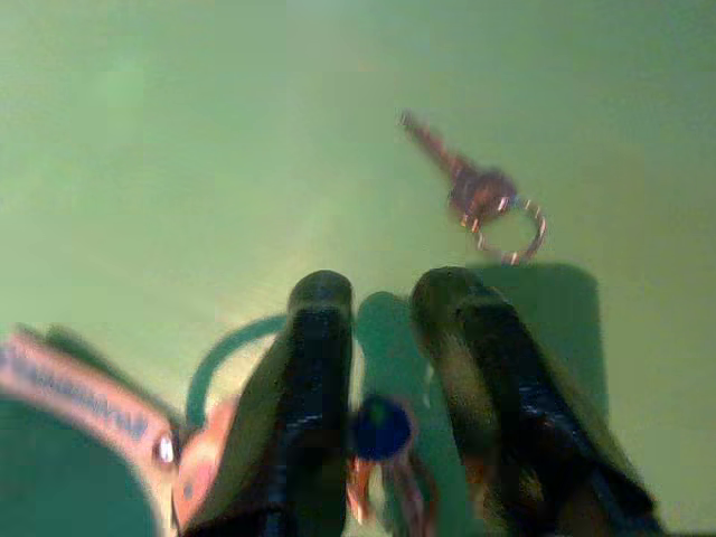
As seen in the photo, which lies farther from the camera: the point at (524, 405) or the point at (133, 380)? point at (133, 380)
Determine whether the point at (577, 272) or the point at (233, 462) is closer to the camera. point at (233, 462)
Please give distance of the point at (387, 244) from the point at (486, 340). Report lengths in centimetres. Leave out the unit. 6.8
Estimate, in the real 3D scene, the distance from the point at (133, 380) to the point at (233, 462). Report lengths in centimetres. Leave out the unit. 8.8
